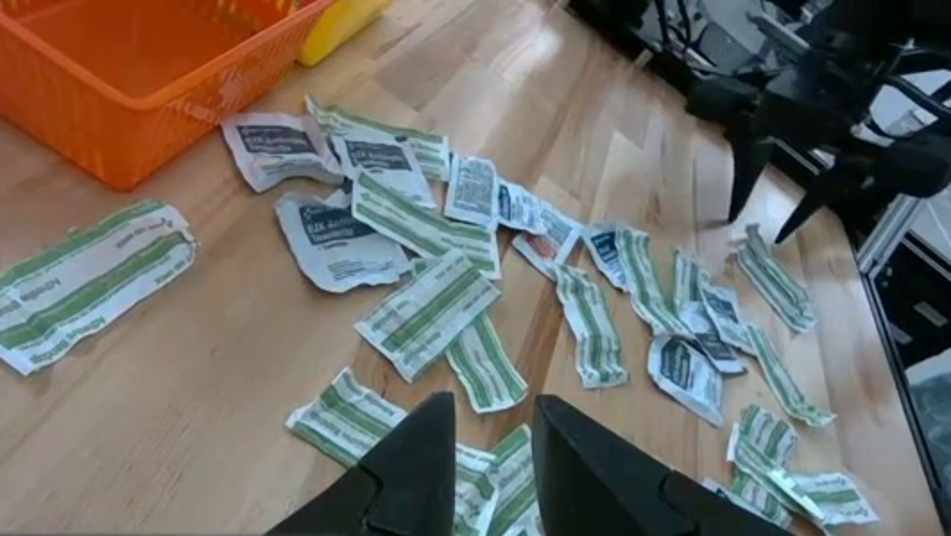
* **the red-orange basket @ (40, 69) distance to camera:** 7.2 in.
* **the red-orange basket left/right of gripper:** Left.
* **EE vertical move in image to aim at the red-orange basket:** Up.
